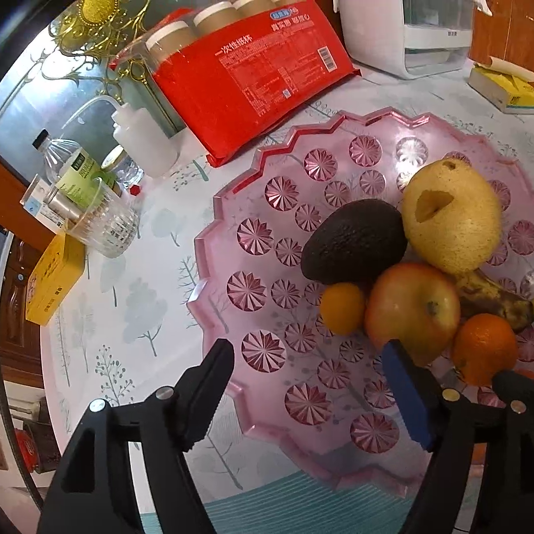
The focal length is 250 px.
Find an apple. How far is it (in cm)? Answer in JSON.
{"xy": [411, 308], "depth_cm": 12.8}
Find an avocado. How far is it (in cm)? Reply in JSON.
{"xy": [354, 240], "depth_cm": 15.8}
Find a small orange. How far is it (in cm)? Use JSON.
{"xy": [341, 308], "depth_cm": 16.1}
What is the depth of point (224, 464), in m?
0.16
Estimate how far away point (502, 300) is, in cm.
12.9
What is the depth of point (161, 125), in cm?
35.5
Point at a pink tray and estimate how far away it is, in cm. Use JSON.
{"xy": [220, 255], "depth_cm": 16.7}
